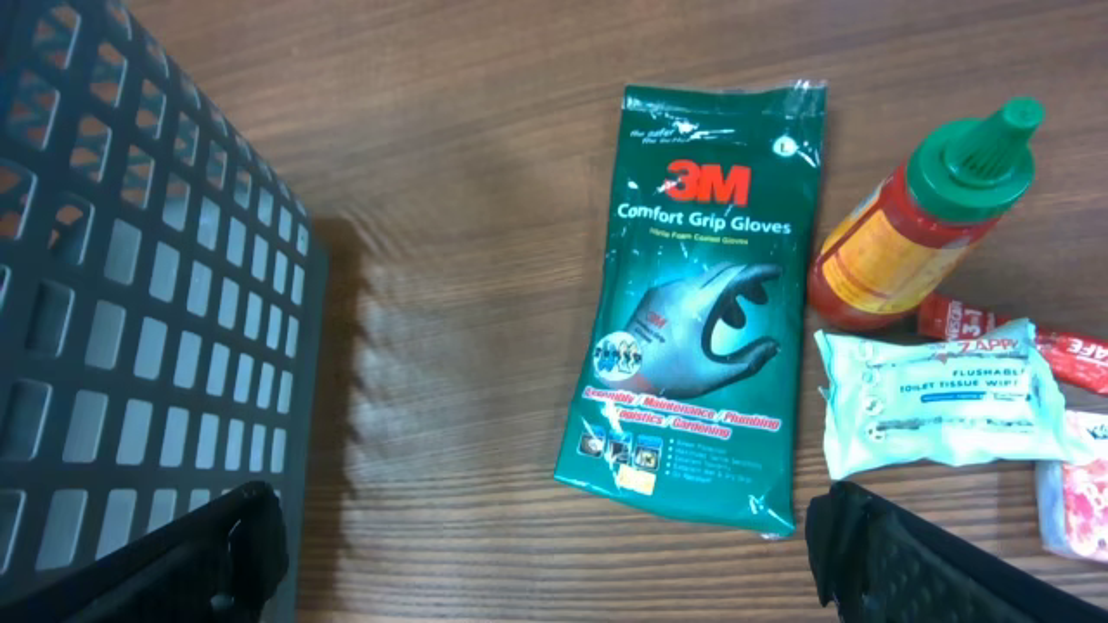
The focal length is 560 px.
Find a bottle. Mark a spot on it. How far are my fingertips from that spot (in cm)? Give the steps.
Where the fingertips would meet: at (550, 511), depth ≈ 9.5 cm
Bottle: at (906, 236), depth ≈ 24.6 cm
Ahead = object depth - fingertip depth = 24.6 - 9.5 = 15.1 cm
Right of the fingertips ≈ 15.5 cm
Down from the fingertips ≈ -6.8 cm
Straight-line distance = sqrt(ahead^2 + right^2 + down^2) = sqrt(15.1^2 + 15.5^2 + (-6.8)^2) = 22.7 cm
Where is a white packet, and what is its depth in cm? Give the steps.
Pixel: (956, 404)
Opposite edges: (951, 341), (959, 464)
Size in the image = sqrt((959 - 951)^2 + (464 - 341)^2) = 123 px
Actual size ≈ 6.6 cm
Depth = focal length * actual size / size in the image = 560 * 6.6 / 123 = 30.0 cm
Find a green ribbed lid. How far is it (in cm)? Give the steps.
Pixel: (972, 165)
Opposite edges: (965, 120), (1001, 214)
Size in the image = sqrt((1001 - 965)^2 + (214 - 120)^2) = 101 px
Actual size ≈ 3.9 cm
Depth = focal length * actual size / size in the image = 560 * 3.9 / 101 = 21.6 cm
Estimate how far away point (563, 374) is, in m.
0.38
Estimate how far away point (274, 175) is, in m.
0.37
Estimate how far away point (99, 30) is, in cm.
23.4
